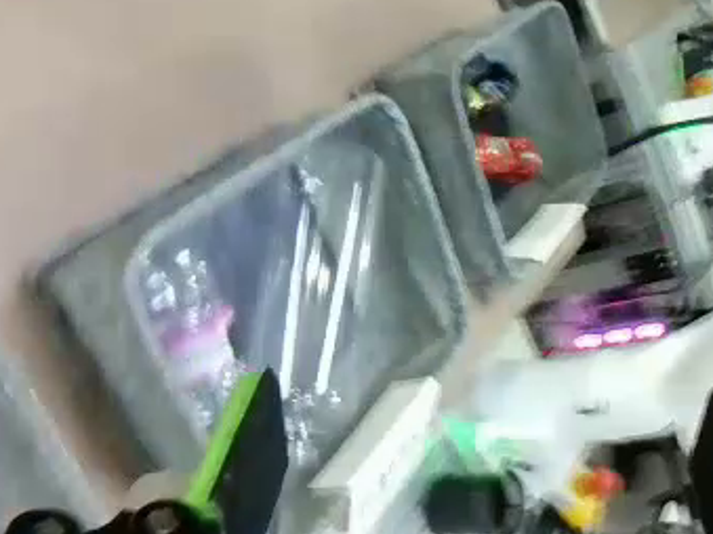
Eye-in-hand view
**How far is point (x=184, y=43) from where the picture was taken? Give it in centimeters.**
It's about 57.1 cm away.

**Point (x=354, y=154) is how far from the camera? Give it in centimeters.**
61.1 cm, roughly.

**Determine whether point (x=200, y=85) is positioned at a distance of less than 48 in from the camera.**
Yep.

